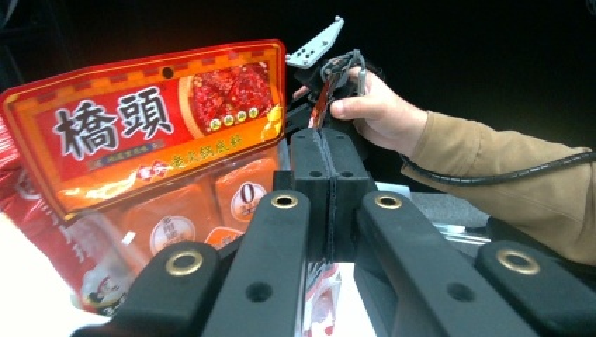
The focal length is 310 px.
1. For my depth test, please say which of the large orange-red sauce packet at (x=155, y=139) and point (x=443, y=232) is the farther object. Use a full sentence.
Between the large orange-red sauce packet at (x=155, y=139) and point (x=443, y=232), the more distant from the lens is point (x=443, y=232).
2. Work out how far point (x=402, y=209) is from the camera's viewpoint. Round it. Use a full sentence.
The distance between the lens and point (x=402, y=209) is 3 inches.
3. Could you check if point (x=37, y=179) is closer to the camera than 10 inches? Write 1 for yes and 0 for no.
1
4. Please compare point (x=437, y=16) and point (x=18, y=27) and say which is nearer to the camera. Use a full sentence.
For point (x=437, y=16) versus point (x=18, y=27), closer to the camera is point (x=437, y=16).
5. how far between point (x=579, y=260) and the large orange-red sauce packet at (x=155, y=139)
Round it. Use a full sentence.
A string stretched from point (x=579, y=260) to the large orange-red sauce packet at (x=155, y=139) would measure 18 inches.
